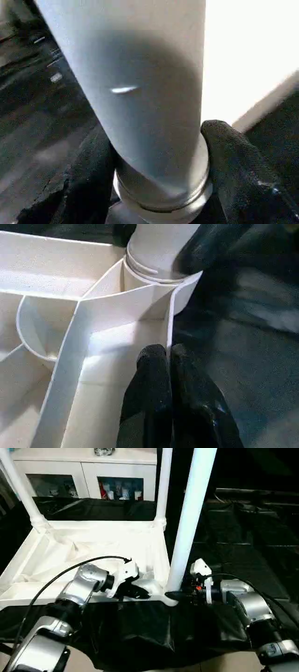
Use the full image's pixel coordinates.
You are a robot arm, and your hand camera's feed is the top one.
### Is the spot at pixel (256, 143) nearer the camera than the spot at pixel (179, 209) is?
No.

